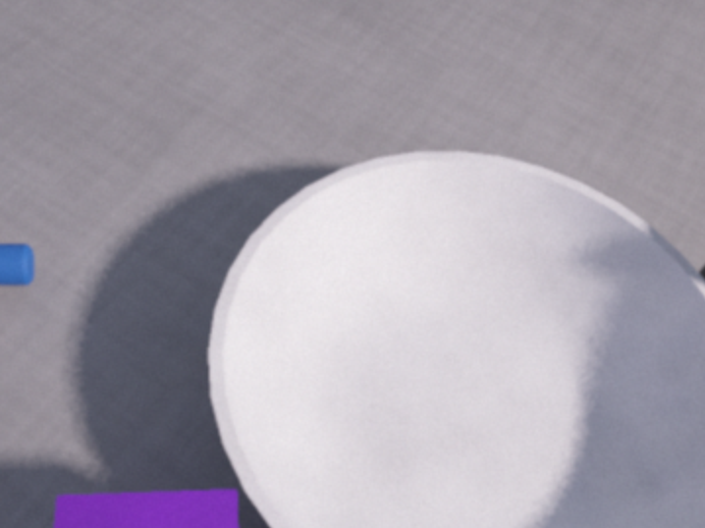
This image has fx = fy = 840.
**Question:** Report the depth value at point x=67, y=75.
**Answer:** around 25.7 cm

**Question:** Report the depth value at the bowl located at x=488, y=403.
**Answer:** around 20.7 cm

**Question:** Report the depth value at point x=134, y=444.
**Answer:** around 19.1 cm

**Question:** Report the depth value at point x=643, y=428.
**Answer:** around 20.3 cm

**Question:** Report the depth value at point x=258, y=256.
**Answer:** around 19.4 cm

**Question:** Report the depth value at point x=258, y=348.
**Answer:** around 19.2 cm

